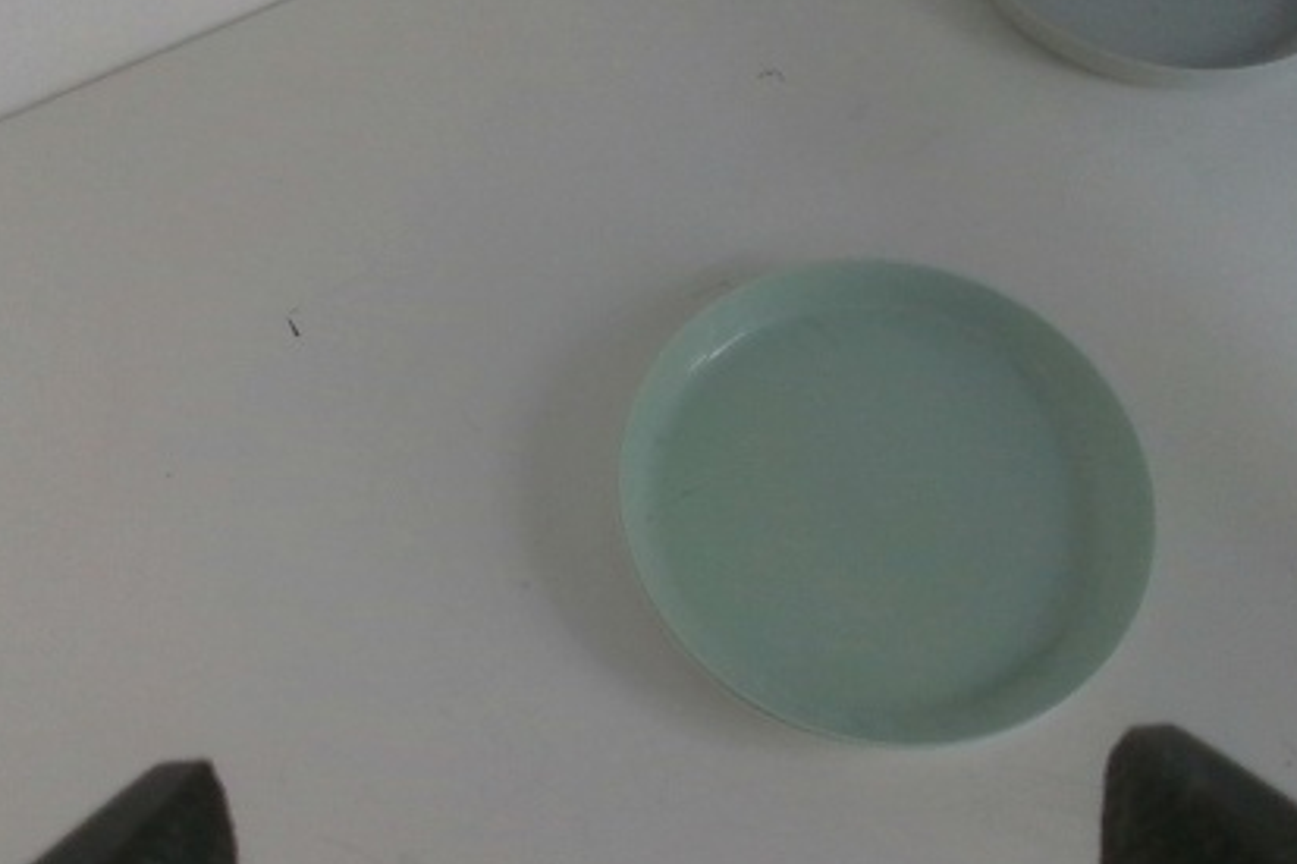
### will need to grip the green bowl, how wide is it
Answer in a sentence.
Measured across, the green bowl comes to 18.7 centimeters.

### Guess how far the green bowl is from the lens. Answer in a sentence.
The camera sees the green bowl at a depth of 53.0 centimeters.

